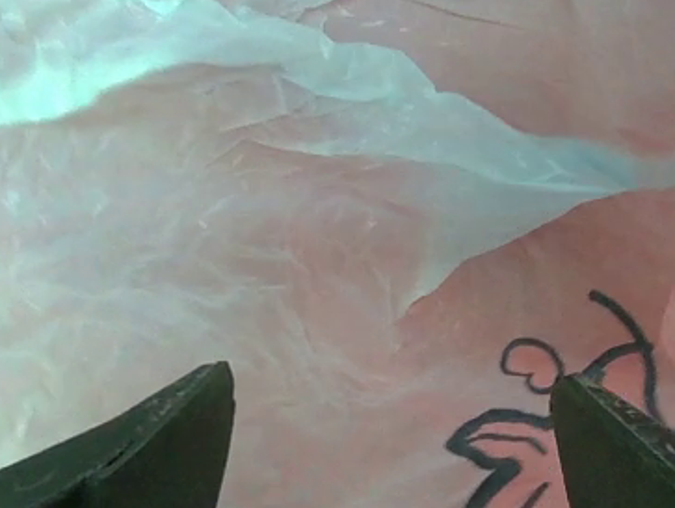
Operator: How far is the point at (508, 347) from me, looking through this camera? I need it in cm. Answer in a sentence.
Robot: The range from the camera to the point at (508, 347) is 23.0 centimeters.
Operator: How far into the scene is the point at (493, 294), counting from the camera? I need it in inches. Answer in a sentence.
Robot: Seen from the camera, the point at (493, 294) lies at a depth of 9.1 inches.
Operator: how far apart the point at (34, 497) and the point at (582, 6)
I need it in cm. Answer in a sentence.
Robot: The distance separating the point at (34, 497) and the point at (582, 6) is roughly 21.2 centimeters.
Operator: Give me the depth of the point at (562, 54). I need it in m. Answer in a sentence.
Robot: Seen from the camera, the point at (562, 54) lies at a depth of 0.233 meters.
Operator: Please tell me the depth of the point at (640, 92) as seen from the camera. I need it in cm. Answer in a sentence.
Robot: In this image, the depth of the point at (640, 92) is roughly 22.7 centimeters.
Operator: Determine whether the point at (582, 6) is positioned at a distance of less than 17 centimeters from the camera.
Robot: No
